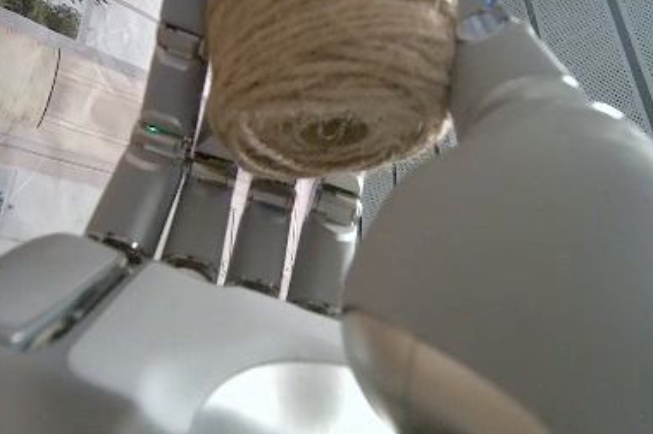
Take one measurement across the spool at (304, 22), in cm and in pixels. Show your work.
Actual size: about 5.8 cm
Edge pixels: (207, 27), (453, 16)
Apparent size = sqrt((453 - 207)^2 + (27 - 16)^2) = 246 px
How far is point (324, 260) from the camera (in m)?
0.121
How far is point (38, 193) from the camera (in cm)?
46.3
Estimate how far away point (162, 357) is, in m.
0.064
